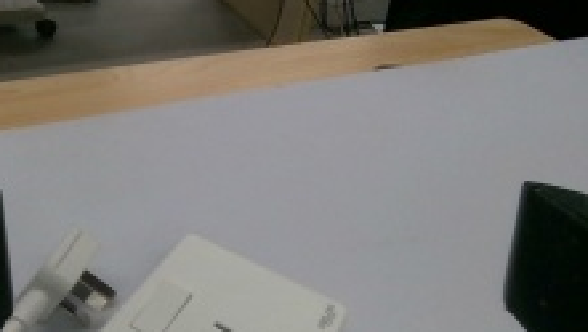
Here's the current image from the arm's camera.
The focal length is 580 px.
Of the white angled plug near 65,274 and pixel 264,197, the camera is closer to the white angled plug near 65,274.
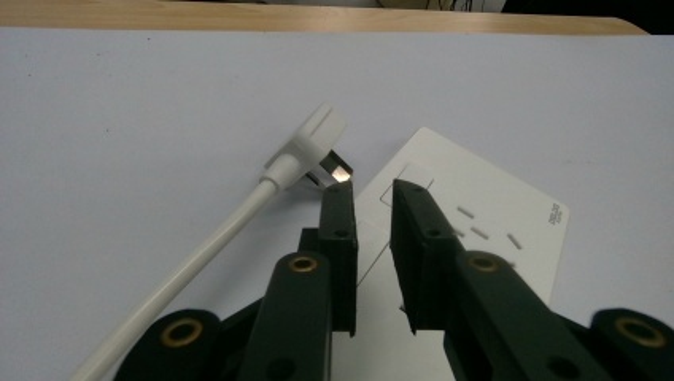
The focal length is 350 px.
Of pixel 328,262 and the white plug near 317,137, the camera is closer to pixel 328,262.
